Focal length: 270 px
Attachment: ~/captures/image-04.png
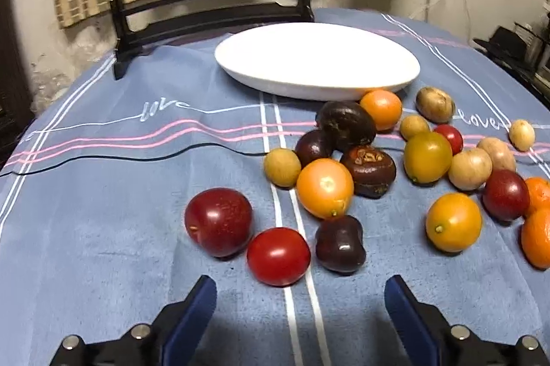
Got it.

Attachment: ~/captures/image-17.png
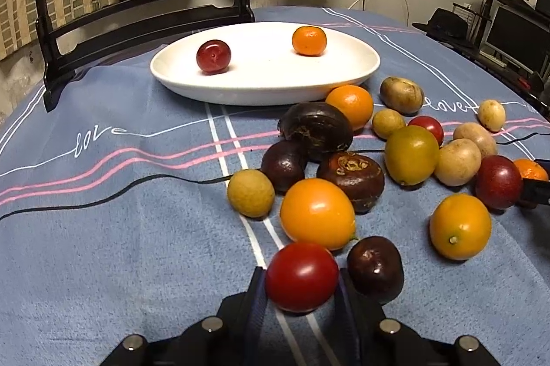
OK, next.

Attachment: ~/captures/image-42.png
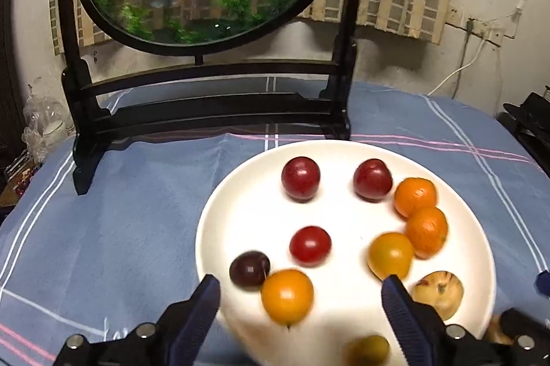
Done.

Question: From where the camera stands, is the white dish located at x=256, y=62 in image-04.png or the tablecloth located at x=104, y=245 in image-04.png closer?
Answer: the tablecloth

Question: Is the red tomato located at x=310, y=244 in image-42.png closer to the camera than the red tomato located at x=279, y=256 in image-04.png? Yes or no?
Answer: no

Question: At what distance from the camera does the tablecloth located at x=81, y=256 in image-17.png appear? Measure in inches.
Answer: 4.6 inches

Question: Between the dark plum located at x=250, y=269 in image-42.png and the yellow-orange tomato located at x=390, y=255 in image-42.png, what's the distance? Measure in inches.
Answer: 4.0 inches

